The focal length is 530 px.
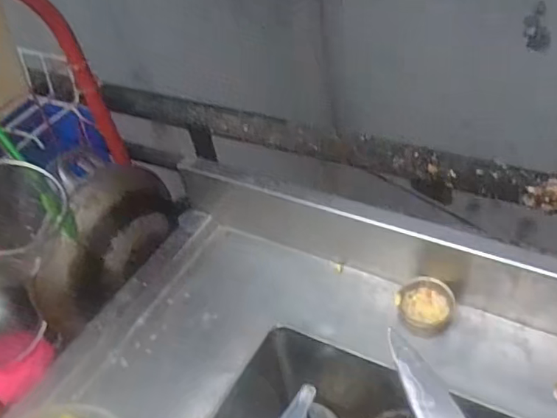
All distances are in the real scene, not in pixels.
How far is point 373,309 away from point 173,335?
27.8 centimetres

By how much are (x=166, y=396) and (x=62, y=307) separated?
0.220 m

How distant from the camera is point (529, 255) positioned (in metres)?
0.678

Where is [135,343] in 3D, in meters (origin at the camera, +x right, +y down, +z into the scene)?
(-0.191, 0.180, 0.742)

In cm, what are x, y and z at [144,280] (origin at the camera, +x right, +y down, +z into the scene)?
(-19.3, 10.4, 80.0)

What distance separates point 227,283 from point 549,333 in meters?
0.448

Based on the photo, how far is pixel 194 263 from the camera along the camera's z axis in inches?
32.48

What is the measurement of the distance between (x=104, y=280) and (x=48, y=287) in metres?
0.074

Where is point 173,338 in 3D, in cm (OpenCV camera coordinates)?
(-14.2, 17.6, 74.7)

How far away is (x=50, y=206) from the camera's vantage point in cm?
73.0

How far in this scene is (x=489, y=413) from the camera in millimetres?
613

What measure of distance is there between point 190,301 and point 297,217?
0.710 feet

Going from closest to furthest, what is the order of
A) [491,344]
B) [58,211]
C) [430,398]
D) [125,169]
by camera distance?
[430,398], [491,344], [58,211], [125,169]

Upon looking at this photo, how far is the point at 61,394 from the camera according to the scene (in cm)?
68.5

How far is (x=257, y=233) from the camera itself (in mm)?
871

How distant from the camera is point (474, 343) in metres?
0.673

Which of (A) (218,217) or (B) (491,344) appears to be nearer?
(B) (491,344)

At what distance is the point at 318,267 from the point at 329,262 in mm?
19

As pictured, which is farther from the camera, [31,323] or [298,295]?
[31,323]

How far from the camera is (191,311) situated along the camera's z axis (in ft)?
2.532

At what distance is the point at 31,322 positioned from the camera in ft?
2.890

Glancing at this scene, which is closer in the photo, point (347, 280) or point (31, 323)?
point (347, 280)

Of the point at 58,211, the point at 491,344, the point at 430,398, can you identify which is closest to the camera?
the point at 430,398
